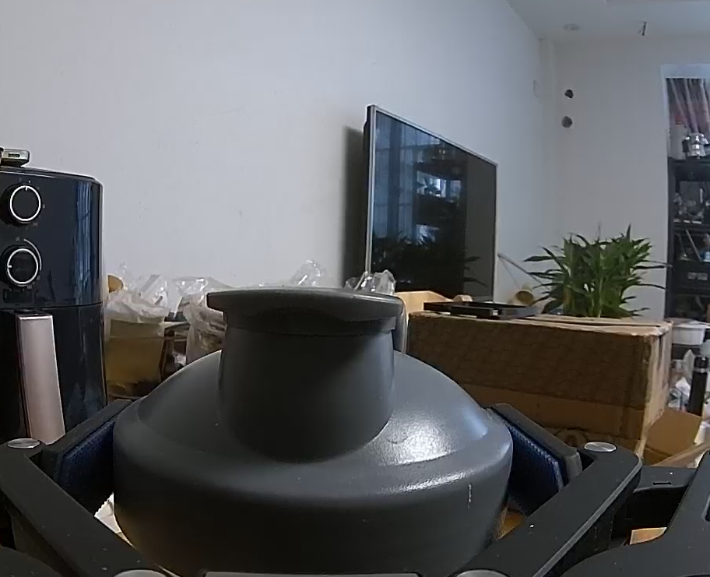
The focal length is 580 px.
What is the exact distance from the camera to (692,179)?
9.800ft

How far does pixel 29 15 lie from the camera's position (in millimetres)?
841

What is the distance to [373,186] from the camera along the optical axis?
1.646 m

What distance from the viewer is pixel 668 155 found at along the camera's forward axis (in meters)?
3.025

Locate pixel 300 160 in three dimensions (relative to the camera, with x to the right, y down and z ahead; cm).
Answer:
(-14.0, -33.7, 149.7)

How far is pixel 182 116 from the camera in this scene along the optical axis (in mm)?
1167

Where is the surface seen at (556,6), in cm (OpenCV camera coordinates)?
(110.7, -149.6, 272.6)

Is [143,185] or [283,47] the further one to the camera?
[283,47]

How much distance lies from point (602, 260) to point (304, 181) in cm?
108.3

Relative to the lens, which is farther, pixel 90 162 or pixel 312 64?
pixel 312 64

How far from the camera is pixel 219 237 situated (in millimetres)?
1281

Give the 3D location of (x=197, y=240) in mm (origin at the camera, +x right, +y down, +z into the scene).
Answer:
(-342, -105, 1230)

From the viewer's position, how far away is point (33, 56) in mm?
864

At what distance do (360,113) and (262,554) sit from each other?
1.701 meters

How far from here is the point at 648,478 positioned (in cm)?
8.8

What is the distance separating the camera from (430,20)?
2.020 meters

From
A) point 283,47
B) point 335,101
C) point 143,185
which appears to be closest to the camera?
point 143,185

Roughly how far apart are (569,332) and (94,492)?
0.434 meters

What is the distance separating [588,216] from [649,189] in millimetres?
409

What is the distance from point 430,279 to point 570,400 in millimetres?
1514

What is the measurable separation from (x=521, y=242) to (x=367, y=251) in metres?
1.499

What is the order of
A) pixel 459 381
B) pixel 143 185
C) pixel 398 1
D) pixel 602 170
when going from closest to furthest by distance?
1. pixel 459 381
2. pixel 143 185
3. pixel 398 1
4. pixel 602 170
